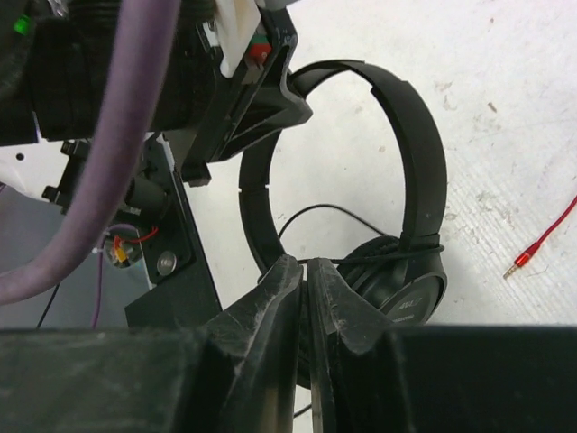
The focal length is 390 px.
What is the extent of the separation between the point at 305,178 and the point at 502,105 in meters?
0.209

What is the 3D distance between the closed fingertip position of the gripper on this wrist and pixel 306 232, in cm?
26.9

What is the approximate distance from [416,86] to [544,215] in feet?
0.588

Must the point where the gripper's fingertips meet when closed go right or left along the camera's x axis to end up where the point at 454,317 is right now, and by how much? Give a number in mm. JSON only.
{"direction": "right", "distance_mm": 136}

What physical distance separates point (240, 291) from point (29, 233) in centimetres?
43.7

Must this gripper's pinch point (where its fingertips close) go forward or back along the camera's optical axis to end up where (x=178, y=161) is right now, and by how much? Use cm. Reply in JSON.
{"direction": "forward", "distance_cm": 5.1}

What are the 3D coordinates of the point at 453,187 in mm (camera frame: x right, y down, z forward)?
(154, -27, 355)

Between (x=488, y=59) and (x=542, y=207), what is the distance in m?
0.157

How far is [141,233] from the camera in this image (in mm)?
511

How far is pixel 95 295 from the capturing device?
1.798ft

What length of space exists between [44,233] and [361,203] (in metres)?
0.527

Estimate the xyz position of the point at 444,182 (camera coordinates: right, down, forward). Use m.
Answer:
(0.072, -0.016, 0.178)

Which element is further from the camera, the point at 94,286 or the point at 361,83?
the point at 94,286

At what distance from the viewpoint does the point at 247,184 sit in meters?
0.286

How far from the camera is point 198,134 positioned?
178mm

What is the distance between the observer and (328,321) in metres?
0.083

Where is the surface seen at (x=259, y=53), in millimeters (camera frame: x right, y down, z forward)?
(-11, -59, 142)

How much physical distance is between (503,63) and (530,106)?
54 millimetres

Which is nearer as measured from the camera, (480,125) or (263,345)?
(263,345)

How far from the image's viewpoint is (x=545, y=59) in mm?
344

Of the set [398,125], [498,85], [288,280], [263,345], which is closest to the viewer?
[263,345]

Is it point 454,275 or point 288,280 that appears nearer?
point 288,280

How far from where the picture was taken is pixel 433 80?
393mm

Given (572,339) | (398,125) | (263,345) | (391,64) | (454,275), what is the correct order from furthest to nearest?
1. (391,64)
2. (454,275)
3. (398,125)
4. (263,345)
5. (572,339)

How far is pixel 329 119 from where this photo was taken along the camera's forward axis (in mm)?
442

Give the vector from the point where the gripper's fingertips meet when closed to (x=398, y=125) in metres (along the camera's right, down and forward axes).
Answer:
(0.043, -0.058, 0.021)

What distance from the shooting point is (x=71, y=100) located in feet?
0.465
